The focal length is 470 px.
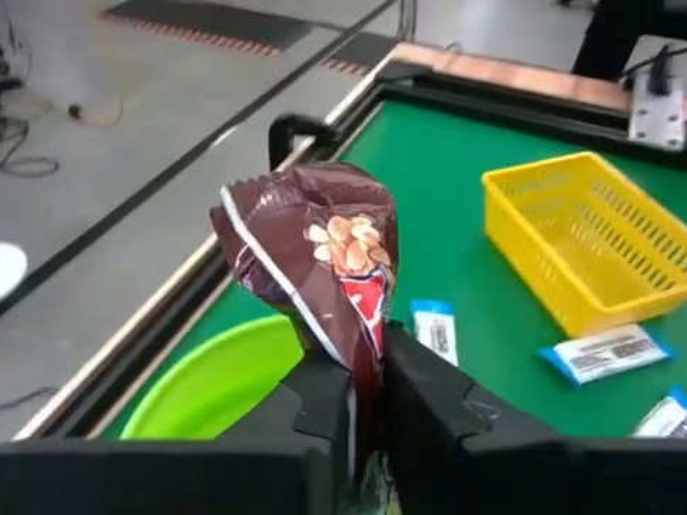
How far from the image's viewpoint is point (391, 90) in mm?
584

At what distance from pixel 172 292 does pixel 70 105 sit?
2.548 metres

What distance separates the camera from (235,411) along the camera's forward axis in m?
0.233

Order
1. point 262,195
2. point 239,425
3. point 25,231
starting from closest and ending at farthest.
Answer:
1. point 239,425
2. point 262,195
3. point 25,231

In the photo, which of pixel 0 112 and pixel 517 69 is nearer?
pixel 517 69

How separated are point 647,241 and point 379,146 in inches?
10.61

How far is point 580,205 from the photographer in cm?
42.3

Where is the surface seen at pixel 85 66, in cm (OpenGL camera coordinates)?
(-153.6, 113.5, -267.4)

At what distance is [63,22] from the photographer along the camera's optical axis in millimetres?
3128

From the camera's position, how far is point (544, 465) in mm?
39

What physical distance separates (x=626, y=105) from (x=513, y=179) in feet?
0.929

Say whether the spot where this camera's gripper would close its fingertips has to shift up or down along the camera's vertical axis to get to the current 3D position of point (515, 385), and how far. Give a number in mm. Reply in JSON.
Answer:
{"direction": "down", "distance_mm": 68}

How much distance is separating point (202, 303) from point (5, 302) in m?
1.494

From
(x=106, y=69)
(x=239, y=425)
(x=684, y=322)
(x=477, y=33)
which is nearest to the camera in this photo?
(x=239, y=425)

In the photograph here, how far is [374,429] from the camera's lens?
90 millimetres

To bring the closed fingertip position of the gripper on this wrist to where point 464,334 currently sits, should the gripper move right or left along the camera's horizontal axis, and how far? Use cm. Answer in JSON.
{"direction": "right", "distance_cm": 8.5}

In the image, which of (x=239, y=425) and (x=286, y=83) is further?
(x=286, y=83)

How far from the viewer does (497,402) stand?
0.225ft

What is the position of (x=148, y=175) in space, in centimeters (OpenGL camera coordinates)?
(-83.9, 35.3, -195.0)

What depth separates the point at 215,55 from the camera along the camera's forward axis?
2.774m

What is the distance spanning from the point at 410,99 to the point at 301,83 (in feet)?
6.902

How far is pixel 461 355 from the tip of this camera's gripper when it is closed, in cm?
24.5

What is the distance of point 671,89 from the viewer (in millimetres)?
570

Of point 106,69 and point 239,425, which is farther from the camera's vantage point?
point 106,69

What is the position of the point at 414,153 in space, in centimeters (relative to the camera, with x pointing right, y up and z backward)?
(7.7, 11.3, -51.1)

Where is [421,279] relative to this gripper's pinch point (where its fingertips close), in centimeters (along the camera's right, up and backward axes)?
(5.9, 0.2, -27.6)

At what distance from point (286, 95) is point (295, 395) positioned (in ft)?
8.321
